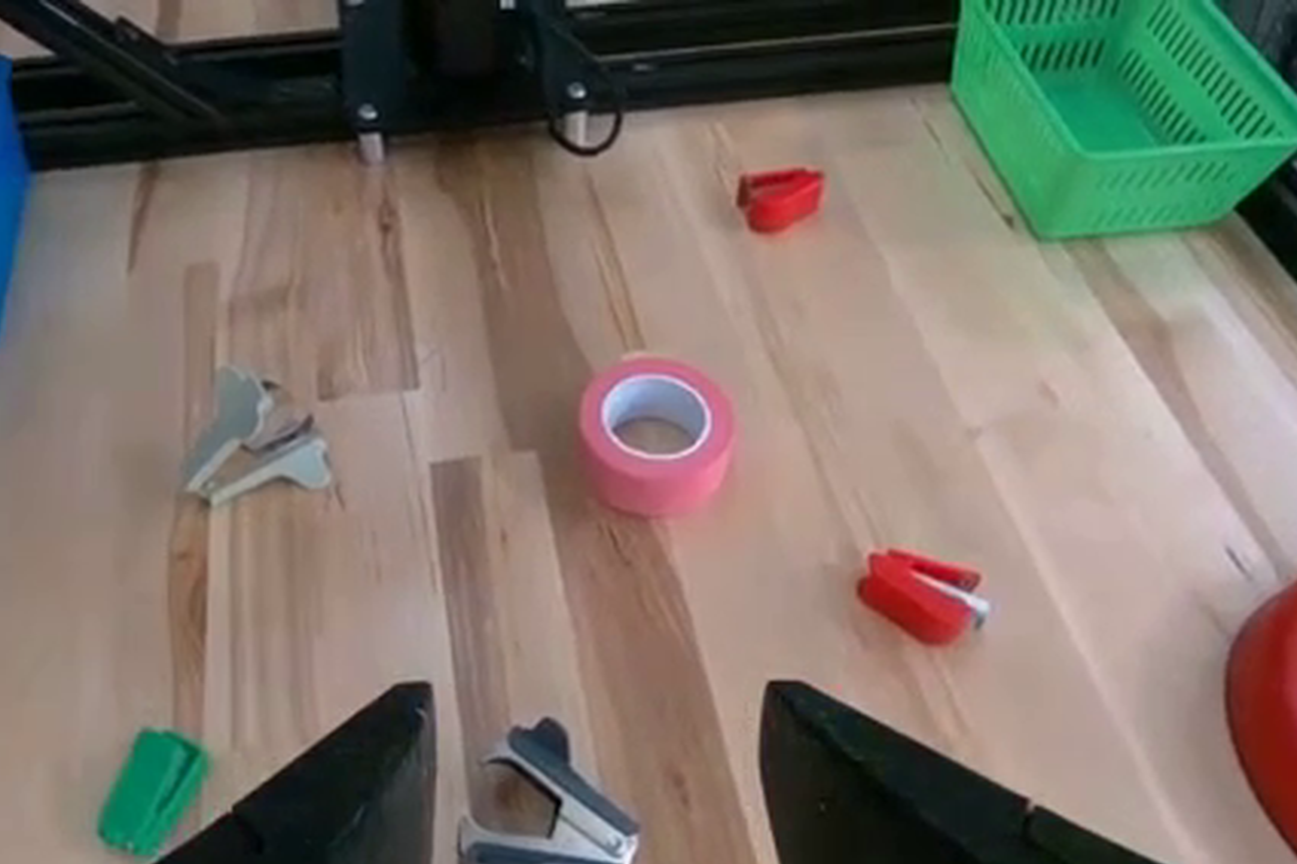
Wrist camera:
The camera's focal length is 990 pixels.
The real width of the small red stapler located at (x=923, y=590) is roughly 2.9 cm.
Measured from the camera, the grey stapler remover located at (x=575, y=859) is 30.3 cm away.
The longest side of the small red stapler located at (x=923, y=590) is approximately 4.6 cm.
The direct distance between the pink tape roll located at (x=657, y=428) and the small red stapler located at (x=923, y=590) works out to 12.4 cm.
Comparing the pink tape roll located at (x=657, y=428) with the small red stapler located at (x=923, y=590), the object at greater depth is the pink tape roll.
